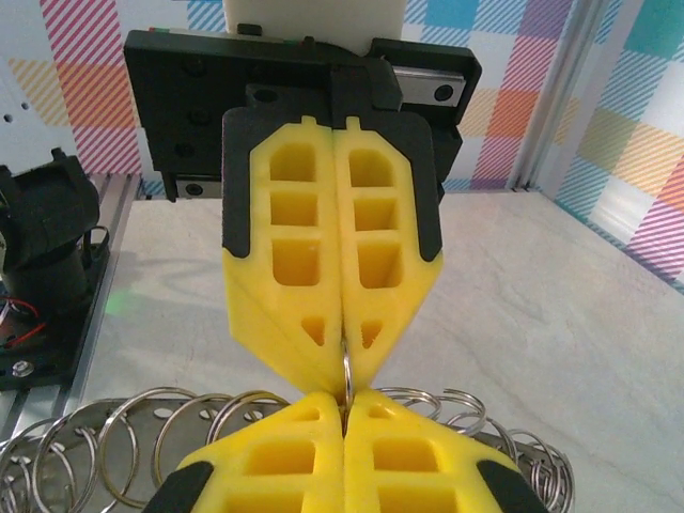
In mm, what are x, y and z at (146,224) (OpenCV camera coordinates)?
(-249, -43, 549)

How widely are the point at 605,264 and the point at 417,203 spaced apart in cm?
61.5

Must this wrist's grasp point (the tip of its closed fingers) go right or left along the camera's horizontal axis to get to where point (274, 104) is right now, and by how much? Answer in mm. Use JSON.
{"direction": "left", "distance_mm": 17}

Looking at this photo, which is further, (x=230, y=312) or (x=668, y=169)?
(x=668, y=169)

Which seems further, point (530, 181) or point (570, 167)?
point (530, 181)

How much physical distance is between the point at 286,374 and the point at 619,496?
0.349 m

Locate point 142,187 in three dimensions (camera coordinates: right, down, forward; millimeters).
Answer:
(-303, -110, 653)

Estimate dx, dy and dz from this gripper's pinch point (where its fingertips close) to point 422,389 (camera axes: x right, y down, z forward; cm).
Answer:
(7.6, 8.3, 28.4)

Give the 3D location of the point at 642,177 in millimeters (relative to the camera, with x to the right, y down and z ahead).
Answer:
(467, -122, 635)

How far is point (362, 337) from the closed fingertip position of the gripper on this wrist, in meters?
0.018

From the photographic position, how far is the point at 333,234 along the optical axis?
0.312 feet

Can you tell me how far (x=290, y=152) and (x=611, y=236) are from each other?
0.751 meters

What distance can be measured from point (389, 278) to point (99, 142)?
66.2 cm

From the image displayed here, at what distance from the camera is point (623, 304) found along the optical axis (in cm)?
51.9

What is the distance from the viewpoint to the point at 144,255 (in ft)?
1.619

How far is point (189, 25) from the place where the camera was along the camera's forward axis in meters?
0.568

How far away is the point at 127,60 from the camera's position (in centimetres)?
10.5

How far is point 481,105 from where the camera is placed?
0.758m

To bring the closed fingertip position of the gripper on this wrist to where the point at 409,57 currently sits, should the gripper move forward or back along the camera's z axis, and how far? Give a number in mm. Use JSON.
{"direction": "forward", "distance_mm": 35}

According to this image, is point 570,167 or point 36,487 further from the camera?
point 570,167

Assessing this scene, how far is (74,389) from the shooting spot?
338mm

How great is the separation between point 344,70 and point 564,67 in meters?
0.794

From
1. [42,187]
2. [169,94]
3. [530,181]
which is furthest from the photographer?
[530,181]

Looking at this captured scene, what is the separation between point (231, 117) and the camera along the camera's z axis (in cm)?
9.9

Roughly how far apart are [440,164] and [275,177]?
6.9 cm

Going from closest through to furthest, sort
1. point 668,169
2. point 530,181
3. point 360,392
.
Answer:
point 360,392, point 668,169, point 530,181

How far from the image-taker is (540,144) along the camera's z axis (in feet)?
2.669
